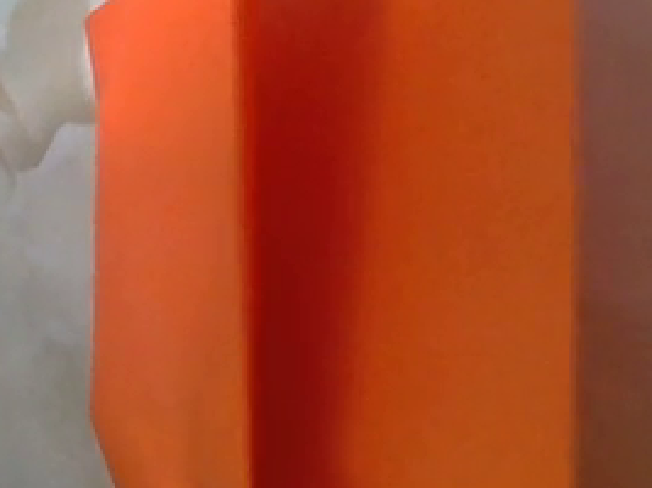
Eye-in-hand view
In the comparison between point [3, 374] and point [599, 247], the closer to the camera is point [599, 247].
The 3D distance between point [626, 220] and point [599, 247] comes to 3 mm.
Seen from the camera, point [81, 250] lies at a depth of 146 mm.
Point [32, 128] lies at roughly 151 mm from the camera.
